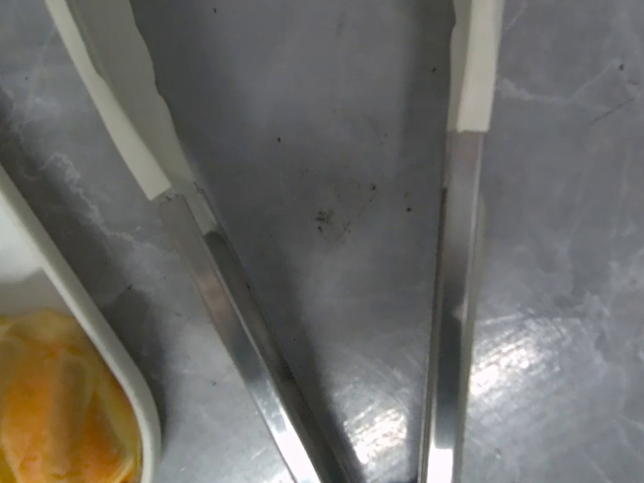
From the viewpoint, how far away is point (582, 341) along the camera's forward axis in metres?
0.126

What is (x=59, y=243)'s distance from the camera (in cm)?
13.3

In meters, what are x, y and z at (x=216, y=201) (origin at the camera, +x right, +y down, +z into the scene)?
(-0.029, -0.011, 0.128)

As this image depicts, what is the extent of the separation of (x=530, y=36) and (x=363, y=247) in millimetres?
65

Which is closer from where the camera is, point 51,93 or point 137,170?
point 137,170

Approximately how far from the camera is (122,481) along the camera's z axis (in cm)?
12.3

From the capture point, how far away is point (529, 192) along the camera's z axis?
0.122 meters

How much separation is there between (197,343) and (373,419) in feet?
0.183

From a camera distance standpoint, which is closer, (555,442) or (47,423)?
(47,423)

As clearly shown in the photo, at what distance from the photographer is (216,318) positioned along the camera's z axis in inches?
4.32

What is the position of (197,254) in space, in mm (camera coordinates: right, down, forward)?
(-29, 3, 108)

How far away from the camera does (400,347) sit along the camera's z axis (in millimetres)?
130

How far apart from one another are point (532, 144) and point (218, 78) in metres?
0.084

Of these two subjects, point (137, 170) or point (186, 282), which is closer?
point (137, 170)

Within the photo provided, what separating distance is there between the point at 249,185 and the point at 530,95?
0.076 m

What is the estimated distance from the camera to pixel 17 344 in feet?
0.379

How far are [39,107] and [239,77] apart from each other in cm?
5.8

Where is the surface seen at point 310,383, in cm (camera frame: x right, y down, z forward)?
(-0.3, 3.9, 13.3)

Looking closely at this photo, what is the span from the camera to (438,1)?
4.60 inches

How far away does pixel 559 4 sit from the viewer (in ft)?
0.378

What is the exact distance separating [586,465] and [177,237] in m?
0.128
